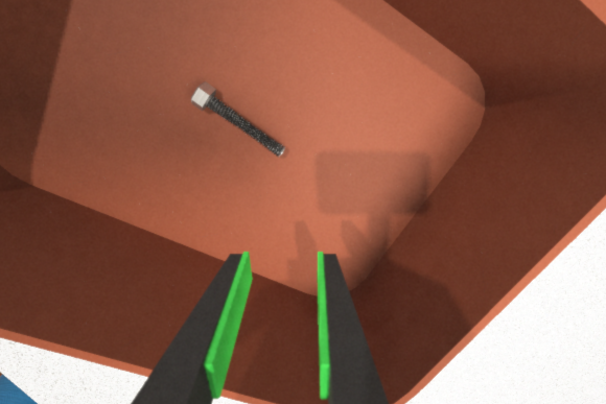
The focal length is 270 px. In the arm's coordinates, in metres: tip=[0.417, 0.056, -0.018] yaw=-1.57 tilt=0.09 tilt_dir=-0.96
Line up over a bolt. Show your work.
Bolt: pixel (208, 100)
Going straight down, the gripper lands at: (286, 183)
Gap right in the image ≈ -0.039 m
Gap up in the image ≈ 0.052 m
Image right, in the arm's axes = (cos(yaw), sin(yaw)) = (cos(-1.57), sin(-1.57)) = (0.001, -1.000)
Image up, in the arm's axes = (-sin(yaw), cos(yaw)) = (1.000, 0.001)
Move = gap right · image right + gap up · image up = -0.039 · (0.001, -1.000) + 0.052 · (1.000, 0.001) = (0.052, 0.039) m
New position = tip + move = (0.417, 0.056) + (0.052, 0.039) = (0.469, 0.095) m
Length of the move = √(0.052² + 0.039²) = 0.065 m
Lined up to begin with (within 0.02 m)? 0.065 ≥ 0.02, so no
